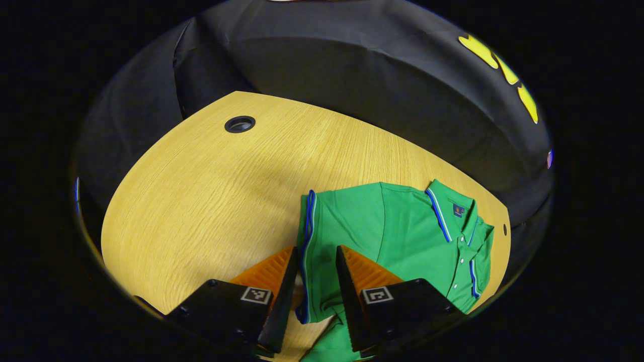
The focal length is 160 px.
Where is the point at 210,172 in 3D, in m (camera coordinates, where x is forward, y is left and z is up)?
(0.158, 0.129, 0.017)

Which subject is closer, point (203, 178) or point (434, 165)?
point (203, 178)

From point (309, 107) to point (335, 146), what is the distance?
0.130 m

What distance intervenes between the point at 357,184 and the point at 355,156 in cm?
5.4

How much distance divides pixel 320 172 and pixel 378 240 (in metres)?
0.108

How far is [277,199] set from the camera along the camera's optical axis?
15.9 centimetres

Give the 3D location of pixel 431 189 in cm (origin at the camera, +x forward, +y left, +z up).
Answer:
(20.2, -17.0, -0.8)

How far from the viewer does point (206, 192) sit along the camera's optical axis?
144 millimetres

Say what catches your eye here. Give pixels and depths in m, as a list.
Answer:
- wooden table (200, 200): 0.138 m

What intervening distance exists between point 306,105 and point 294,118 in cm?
6.8

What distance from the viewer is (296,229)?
148mm

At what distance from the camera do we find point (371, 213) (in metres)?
0.167

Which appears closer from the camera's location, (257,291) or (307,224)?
(257,291)

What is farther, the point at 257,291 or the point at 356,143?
the point at 356,143

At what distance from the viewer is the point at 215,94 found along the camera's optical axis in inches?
11.62

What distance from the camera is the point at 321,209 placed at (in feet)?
0.534

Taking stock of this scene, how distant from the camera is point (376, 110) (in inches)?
10.44

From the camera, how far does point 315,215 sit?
15.6 cm
